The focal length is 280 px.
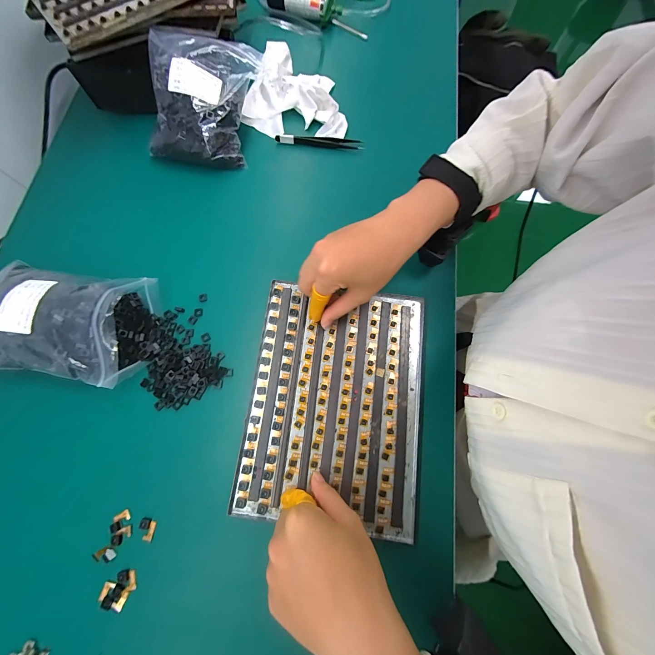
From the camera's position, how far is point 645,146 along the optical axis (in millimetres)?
181

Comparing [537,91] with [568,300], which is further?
[537,91]

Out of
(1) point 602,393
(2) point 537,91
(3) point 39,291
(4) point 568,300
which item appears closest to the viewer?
(1) point 602,393

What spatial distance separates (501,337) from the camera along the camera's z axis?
0.757ft

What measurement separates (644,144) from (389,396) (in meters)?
0.268

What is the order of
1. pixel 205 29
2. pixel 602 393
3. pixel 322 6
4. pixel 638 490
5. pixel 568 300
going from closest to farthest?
pixel 638 490, pixel 602 393, pixel 568 300, pixel 205 29, pixel 322 6

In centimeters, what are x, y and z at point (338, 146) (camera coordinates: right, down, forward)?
(1.5, -25.6, 39.4)

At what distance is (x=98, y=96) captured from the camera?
1.329 ft

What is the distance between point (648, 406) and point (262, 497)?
11.77 inches

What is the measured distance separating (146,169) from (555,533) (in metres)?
0.609

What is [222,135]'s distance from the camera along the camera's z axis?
0.364 metres

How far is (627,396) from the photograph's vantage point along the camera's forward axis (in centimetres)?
15.7

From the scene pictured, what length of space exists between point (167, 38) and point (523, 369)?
54.5cm

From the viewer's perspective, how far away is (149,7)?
0.341 m

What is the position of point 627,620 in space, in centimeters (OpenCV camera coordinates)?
(16.1, 15.7, 14.9)

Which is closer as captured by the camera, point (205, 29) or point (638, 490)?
point (638, 490)

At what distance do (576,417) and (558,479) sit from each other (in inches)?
1.64

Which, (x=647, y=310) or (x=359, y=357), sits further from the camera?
(x=359, y=357)

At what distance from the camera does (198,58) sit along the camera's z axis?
35.5 centimetres

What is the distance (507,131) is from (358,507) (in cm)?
38.1

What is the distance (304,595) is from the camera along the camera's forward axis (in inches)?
7.14

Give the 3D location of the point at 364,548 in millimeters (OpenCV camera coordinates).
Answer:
(27, 160, 202)

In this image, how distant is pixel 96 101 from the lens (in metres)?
0.413
